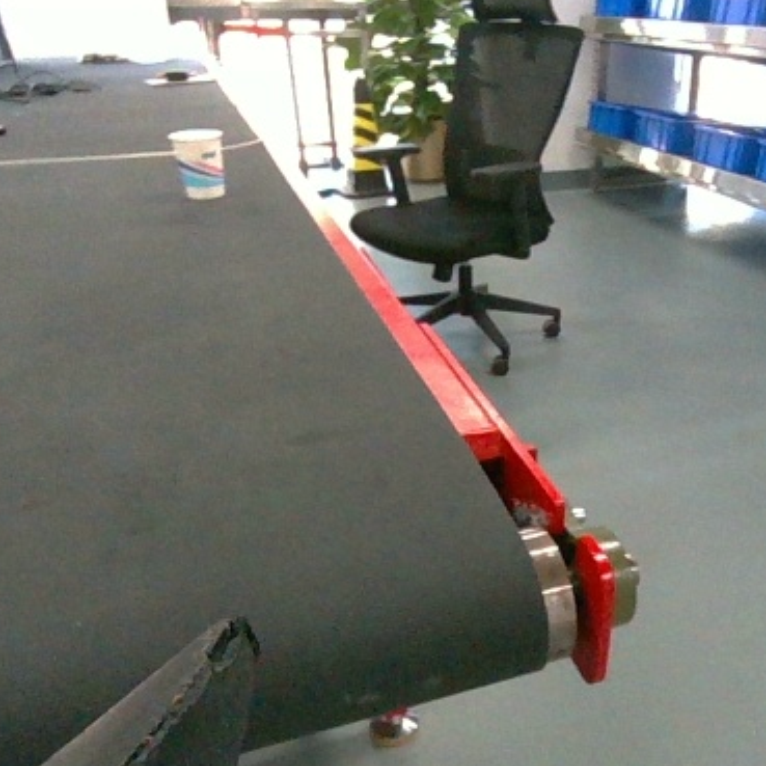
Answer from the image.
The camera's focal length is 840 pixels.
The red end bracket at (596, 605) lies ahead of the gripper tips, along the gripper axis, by 311 mm.
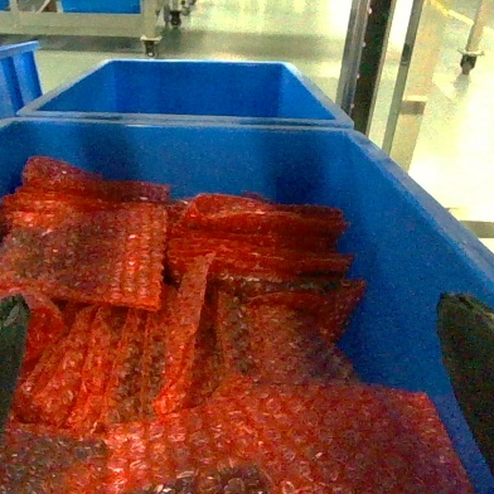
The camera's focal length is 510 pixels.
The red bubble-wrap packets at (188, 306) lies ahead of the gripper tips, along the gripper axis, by 176 mm.
